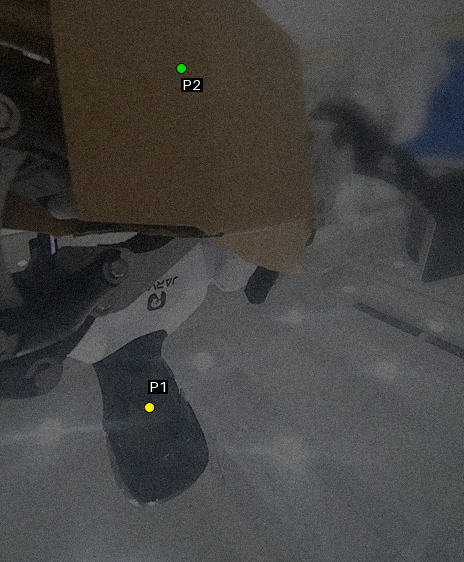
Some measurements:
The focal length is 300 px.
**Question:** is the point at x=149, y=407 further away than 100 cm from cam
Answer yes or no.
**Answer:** No.

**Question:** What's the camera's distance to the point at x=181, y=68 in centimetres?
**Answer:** About 5.6 cm.

